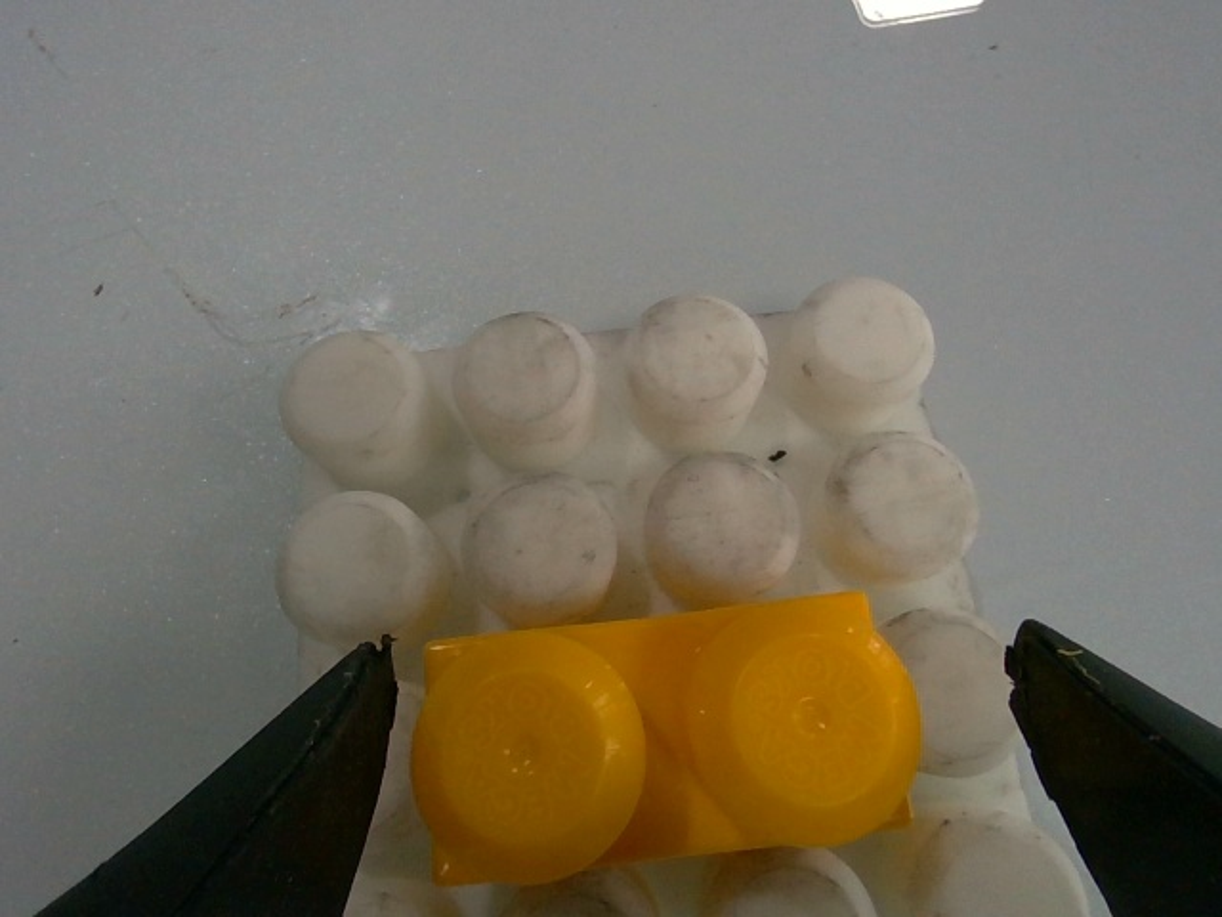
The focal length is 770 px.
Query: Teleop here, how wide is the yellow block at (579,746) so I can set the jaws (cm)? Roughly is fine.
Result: approximately 3cm
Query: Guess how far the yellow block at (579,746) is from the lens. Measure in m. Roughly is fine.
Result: approximately 0.09m
